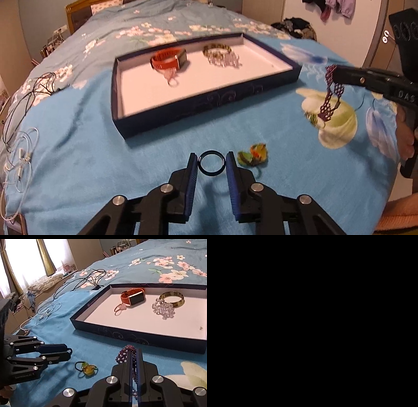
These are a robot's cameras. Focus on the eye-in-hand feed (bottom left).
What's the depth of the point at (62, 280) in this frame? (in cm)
Roughly 234.9 centimeters
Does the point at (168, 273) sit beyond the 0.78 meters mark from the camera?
Nope
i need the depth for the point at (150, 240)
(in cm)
Roughly 161.3 centimeters
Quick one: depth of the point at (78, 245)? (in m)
Roughly 2.403 meters
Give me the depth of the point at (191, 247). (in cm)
Roughly 101.1 centimeters
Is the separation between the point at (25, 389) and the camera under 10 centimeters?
Nope
